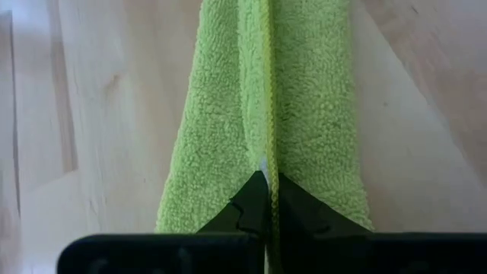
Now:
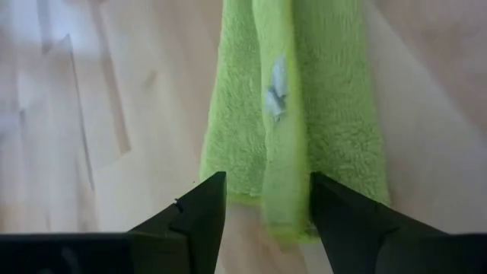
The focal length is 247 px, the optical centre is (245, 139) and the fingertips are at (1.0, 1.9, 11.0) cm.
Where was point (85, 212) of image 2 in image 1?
[4, 244]
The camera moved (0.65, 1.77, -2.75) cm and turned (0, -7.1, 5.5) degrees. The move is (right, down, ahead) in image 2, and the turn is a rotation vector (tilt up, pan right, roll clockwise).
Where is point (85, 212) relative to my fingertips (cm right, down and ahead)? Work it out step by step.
Match in image 1: (4, 244)
Lens distortion: small
With the camera's turn undone = (4, 244) rotated by (0, 7.1, -5.5) degrees = (67, 253)
Disparity in y = 253 − 212 = 41 px
Pixels from centre = 253 − 139 = 114 px
Depth = (focal length × move down − pixels from centre × move ahead) / disparity = (247 × 1.77 − 114 × (-2.75)) / 41 = (437.19 − (-313.5)) / 41 = 750.69 / 41 = 18.3 cm
Right of the camera ≈ -12.0 cm
Down from the camera ≈ 5.5 cm
From the fingertips = (right, down, depth) − fingertips = (-12.0, 5.5, 18.3) − (1.0, 1.9, 11.0) = (-13.0, 3.6, 7.3) cm
Would the fingertips close on that exact spot? no
